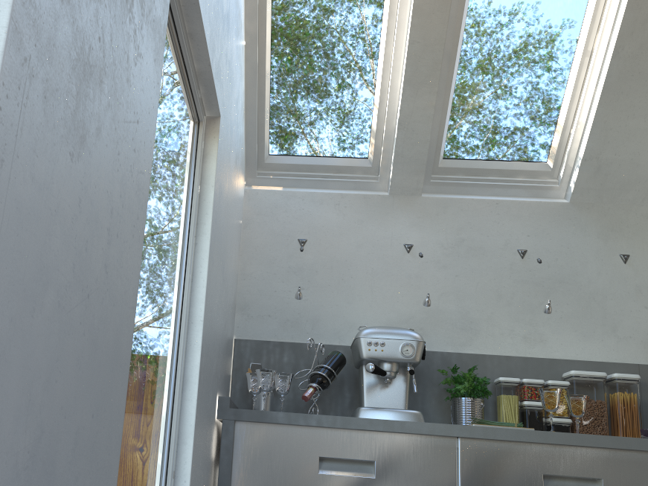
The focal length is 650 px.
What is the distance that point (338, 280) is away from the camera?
3608 mm

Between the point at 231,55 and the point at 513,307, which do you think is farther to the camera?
the point at 513,307

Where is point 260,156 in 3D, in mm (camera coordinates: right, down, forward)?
(-367, -498, 3829)

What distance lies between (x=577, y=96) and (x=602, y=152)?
32cm

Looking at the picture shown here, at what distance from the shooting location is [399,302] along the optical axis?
358 cm

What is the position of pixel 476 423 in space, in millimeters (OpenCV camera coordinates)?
(688, 830, 3029)

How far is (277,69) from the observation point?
12.0 ft

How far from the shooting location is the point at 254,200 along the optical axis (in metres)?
3.74

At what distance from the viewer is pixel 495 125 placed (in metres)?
3.81

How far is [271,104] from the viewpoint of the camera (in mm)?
3735

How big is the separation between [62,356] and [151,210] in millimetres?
904

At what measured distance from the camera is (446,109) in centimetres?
373

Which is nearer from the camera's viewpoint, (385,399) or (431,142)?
(385,399)

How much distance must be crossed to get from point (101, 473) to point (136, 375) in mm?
549

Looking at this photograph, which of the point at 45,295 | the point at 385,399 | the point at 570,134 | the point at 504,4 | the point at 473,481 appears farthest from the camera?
the point at 570,134

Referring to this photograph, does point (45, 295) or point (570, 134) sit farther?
point (570, 134)

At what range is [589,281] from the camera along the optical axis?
145 inches

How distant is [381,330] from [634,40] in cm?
185

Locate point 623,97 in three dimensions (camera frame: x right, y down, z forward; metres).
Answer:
(1.49, -0.71, 3.58)

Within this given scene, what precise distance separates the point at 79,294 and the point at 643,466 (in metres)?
2.66

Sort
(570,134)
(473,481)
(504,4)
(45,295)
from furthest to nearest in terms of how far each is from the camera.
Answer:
(570,134) → (504,4) → (473,481) → (45,295)

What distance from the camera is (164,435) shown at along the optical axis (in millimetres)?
2002

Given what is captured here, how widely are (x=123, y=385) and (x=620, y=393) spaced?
112 inches
